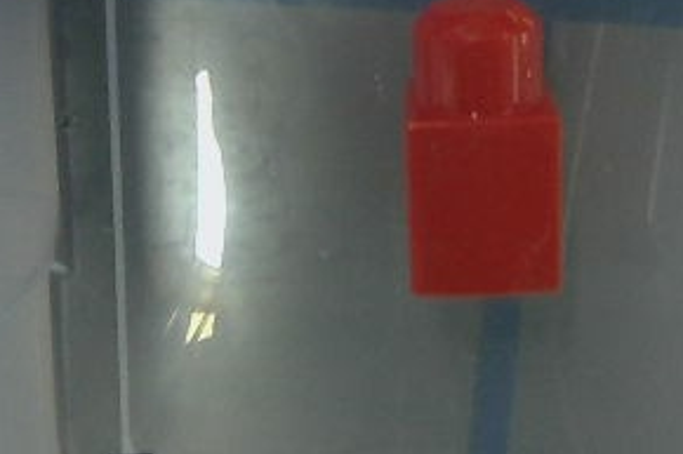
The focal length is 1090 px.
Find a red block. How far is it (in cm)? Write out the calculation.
Location: (483, 149)
Opposite edges: (406, 145), (564, 145)
Size in pixels = 564 - 406 = 158 px
Real size ≈ 3.2 cm
Depth = focal length · real size / size in pixels = 1090 · 3.2 / 158 = 22.1 cm
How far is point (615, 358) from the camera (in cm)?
26.9
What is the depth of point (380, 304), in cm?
26.6
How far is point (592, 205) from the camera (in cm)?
25.8
